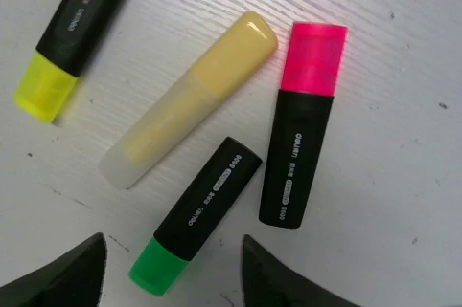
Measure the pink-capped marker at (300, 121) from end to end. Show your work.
Physical size ≈ 10.2 cm
Edges: (279, 226), (320, 24)
Apparent size = sqrt((320 - 279)^2 + (226 - 24)^2) = 206 px
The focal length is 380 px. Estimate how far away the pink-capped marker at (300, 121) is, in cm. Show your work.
Distance from the camera = focal length * physical size / apparent size = 380 * 10.2 / 206 = 18.8 cm
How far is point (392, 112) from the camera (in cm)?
19.2
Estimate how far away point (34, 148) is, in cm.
23.1
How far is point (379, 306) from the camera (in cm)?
22.3
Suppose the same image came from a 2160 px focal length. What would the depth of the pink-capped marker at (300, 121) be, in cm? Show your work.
Distance from the camera = focal length * physical size / apparent size = 2160 * 10.2 / 206 = 107.0 cm
